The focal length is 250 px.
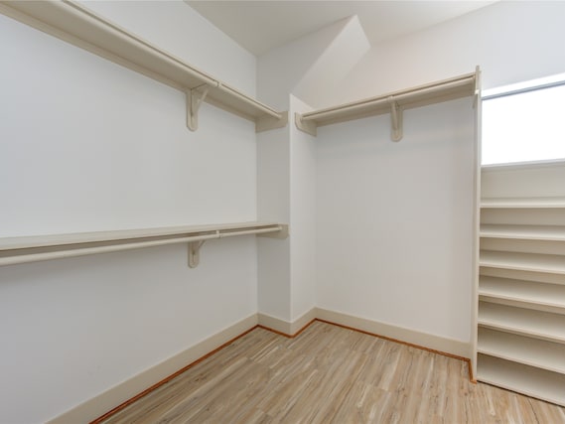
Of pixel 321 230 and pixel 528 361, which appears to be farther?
pixel 321 230

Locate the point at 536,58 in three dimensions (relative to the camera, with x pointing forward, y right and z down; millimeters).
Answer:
(1650, 1738, -1051)

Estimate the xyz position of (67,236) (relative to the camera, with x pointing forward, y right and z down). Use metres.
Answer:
(1.13, -0.97, 0.11)

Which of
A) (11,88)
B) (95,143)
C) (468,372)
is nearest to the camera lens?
(11,88)

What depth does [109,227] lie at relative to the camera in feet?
4.53

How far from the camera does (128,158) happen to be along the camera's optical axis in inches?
57.6

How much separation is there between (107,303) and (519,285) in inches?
101

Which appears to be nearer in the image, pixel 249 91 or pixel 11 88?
pixel 11 88

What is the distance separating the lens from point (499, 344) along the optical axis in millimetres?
1605

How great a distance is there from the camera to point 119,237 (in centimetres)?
115

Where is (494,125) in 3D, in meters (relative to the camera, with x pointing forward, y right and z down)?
(1.91, 1.68, -0.68)

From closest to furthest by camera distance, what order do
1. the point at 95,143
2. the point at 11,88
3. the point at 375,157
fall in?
1. the point at 11,88
2. the point at 95,143
3. the point at 375,157

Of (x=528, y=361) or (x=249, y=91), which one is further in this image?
(x=249, y=91)

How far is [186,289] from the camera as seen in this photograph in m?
1.78

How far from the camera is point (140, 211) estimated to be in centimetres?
152

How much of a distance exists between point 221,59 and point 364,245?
2052mm

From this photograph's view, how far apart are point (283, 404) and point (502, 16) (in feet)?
9.93

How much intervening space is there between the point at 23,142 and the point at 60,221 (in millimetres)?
378

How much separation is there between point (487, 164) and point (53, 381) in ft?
9.47

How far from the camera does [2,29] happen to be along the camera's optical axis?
41.7 inches

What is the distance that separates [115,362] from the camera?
55.5 inches

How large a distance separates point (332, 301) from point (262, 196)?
125 centimetres

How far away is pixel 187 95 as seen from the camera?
1.74 meters
